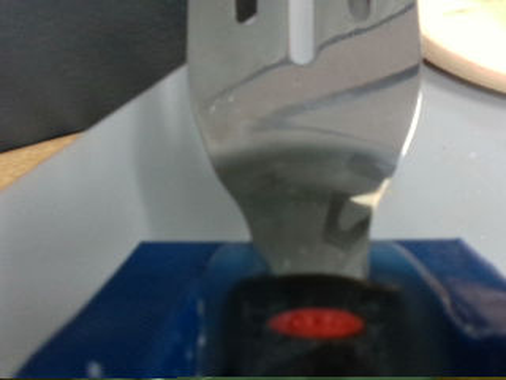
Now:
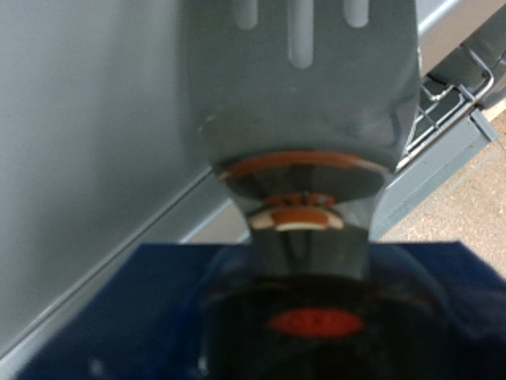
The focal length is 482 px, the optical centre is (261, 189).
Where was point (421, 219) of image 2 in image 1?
out of view
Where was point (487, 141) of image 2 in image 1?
out of view
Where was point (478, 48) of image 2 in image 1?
out of view
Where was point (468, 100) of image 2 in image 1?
out of view
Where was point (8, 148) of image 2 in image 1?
out of view
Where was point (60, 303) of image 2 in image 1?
out of view
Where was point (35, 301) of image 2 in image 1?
out of view
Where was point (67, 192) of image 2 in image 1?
out of view
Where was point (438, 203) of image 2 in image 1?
out of view
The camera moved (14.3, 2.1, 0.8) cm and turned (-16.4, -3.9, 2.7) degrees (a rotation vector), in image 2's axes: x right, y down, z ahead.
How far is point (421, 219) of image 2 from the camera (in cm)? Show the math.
Match in image 1: out of view, so can't triangulate
Depth ≈ 35.4 cm
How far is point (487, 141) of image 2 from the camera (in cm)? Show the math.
Match in image 1: out of view, so can't triangulate
Depth ≈ 29.2 cm
